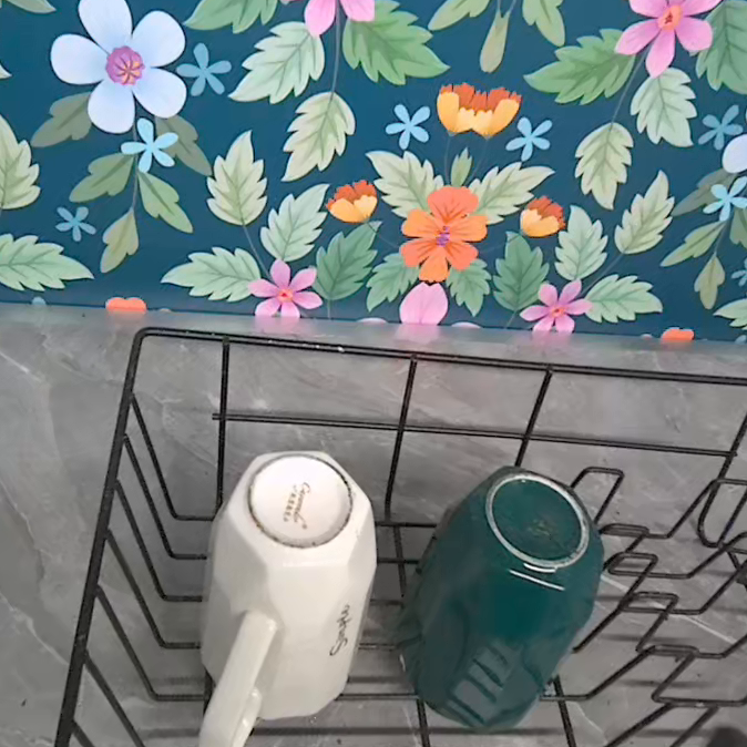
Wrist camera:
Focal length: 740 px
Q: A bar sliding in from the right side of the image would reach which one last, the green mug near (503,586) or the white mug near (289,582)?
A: the white mug
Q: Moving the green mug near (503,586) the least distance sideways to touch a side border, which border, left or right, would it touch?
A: right
